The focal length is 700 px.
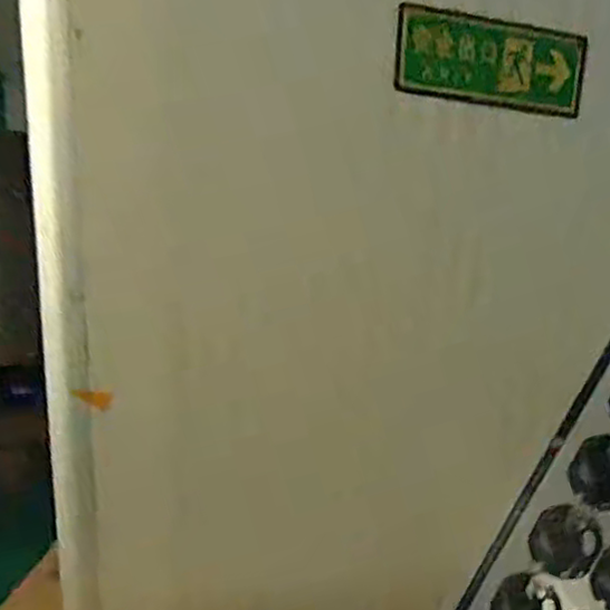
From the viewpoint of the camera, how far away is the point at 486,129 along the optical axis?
45.35 inches

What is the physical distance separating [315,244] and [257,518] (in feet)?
1.59

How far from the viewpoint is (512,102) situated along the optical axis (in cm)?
114.1

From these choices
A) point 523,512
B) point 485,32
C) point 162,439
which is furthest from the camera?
point 162,439

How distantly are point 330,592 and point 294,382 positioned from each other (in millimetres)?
380

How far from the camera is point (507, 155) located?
45.65 inches

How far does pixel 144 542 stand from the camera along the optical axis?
122.8 cm

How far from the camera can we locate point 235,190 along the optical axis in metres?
1.23

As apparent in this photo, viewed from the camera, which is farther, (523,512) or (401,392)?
(401,392)

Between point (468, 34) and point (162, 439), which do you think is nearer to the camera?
point (468, 34)

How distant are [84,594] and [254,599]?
27.7 centimetres

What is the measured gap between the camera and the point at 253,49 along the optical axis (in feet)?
3.86

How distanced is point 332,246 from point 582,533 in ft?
3.29

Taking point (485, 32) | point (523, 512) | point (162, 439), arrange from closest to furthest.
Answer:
point (523, 512) → point (485, 32) → point (162, 439)

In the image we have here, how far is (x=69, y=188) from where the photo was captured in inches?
46.87

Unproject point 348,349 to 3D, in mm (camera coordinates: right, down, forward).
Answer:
(78, 82, 1252)

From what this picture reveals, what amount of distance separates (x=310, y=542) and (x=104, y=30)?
0.82 metres

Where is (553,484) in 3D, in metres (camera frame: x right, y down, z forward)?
(0.101, 0.073, 0.267)

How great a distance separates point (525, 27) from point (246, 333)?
0.65 meters

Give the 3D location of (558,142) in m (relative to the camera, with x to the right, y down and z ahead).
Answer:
(0.411, -0.260, 1.147)

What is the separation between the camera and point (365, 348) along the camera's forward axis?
4.095 feet

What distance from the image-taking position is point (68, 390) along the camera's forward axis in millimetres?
1227
